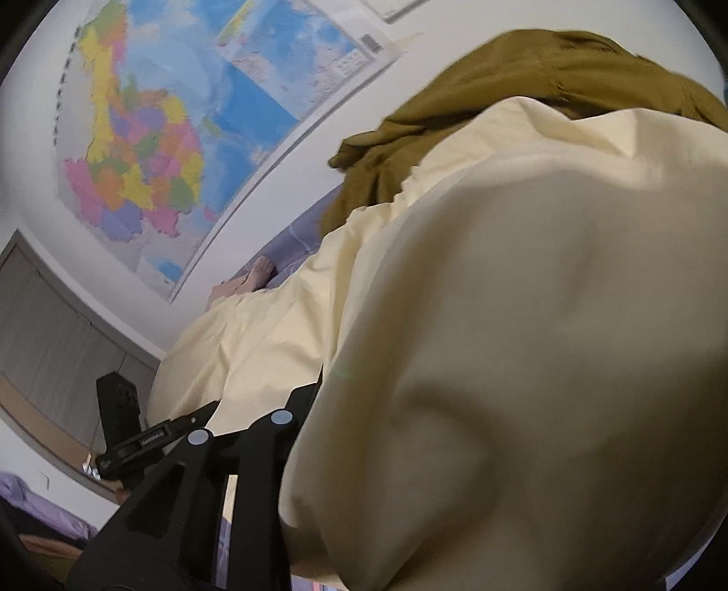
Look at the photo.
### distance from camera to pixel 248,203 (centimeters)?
I'd say 44.2 cm.

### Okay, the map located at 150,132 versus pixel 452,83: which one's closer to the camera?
It's pixel 452,83.

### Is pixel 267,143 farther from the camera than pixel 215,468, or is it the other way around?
The more distant is pixel 267,143.

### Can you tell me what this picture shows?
A large piece of cream cloth fills much of a tilted indoor view, with black gripper parts in front of it, more fabric behind it and a colourful map on the wall.

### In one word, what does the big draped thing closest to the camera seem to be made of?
Fabric

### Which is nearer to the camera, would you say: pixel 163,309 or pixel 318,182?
Pixel 318,182 is the nearer one.

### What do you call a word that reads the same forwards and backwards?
It is called a palindrome.

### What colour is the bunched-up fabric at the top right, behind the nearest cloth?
It is olive brown.

